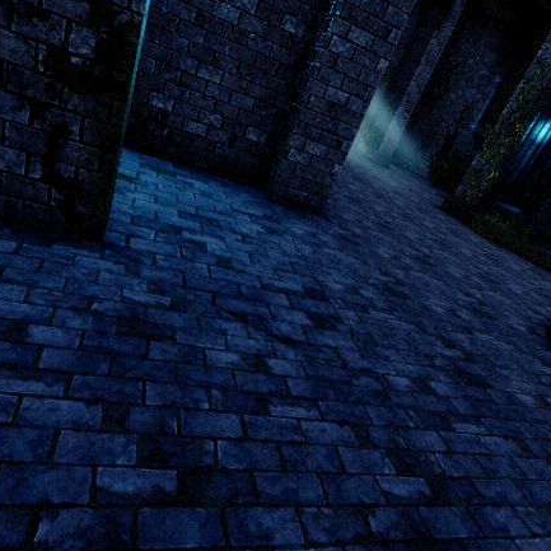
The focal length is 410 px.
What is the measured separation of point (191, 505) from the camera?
1.75 meters

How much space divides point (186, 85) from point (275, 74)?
1.32 m

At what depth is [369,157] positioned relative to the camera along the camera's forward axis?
19389mm

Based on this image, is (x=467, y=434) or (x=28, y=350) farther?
(x=467, y=434)

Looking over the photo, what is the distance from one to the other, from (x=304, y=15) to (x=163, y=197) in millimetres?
3351

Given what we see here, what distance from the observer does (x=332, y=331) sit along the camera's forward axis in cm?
363

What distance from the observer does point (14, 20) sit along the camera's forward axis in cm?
263

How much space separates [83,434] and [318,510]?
1.19m

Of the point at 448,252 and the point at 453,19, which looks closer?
the point at 448,252

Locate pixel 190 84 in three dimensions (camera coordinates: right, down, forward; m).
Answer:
(-1.24, -2.74, 6.01)

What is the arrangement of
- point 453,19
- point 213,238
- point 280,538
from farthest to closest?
point 453,19, point 213,238, point 280,538

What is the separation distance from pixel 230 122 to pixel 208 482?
562 cm

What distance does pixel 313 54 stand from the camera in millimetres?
6089

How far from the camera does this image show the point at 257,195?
22.1ft

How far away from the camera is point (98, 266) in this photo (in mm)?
3144

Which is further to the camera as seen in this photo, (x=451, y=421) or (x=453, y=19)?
(x=453, y=19)

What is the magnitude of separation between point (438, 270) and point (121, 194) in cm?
495

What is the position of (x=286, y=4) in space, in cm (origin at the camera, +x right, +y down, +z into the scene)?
(15, -371, 581)

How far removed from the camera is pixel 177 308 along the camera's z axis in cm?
304

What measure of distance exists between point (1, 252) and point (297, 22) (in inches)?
201

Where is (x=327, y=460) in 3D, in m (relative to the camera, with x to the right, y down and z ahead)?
(0.29, 1.05, 2.27)

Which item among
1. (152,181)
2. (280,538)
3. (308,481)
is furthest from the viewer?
(152,181)

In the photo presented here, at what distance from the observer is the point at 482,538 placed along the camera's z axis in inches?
85.8
